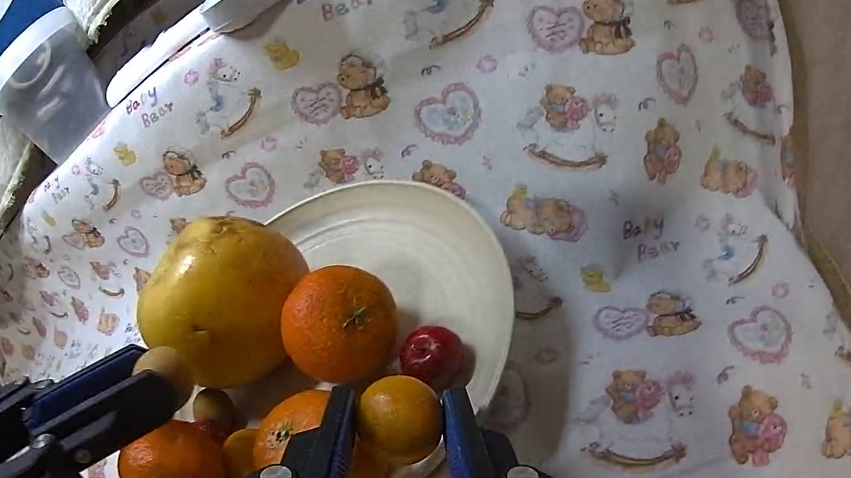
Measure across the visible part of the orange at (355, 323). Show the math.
True size ≈ 4.8 cm
Edges: (280, 323), (397, 323)
Size in pixels = 397 - 280 = 117 px
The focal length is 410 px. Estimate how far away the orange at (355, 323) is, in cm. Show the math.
Distance = focal length × true size / size in pixels = 410 × 4.8 / 117 = 16.8 cm
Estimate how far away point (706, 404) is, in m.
0.12
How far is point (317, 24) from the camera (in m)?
0.17
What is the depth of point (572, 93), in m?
0.17
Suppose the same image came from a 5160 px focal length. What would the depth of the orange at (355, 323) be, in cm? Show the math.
Distance = focal length × true size / size in pixels = 5160 × 4.8 / 117 = 211.7 cm
